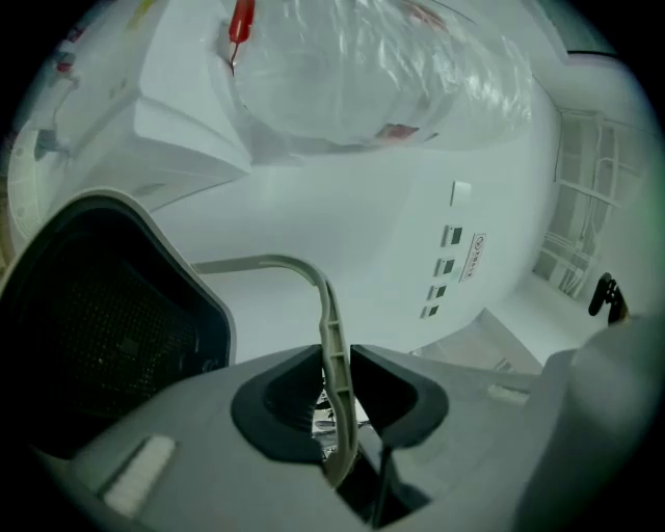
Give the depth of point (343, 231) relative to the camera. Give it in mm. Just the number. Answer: 393
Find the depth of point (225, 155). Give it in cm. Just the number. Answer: 19.9
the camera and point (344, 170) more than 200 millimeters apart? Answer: Yep
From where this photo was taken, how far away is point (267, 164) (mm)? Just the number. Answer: 285
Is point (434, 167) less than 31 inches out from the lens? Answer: Yep
